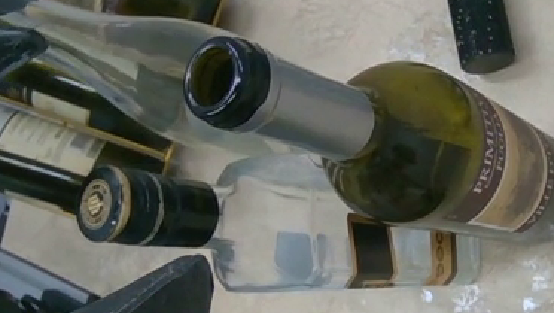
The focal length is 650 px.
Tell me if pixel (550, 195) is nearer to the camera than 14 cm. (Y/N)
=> N
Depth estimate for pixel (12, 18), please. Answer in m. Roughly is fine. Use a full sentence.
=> Pixel (12, 18) sits 0.35 m from the camera.
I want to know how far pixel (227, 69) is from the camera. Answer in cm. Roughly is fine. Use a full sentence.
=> Pixel (227, 69) appears at a camera distance of 20 cm.
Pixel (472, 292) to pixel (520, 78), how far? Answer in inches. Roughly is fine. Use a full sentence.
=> The distance separating pixel (472, 292) and pixel (520, 78) is roughly 6 in.
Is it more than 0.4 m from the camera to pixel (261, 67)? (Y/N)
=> N
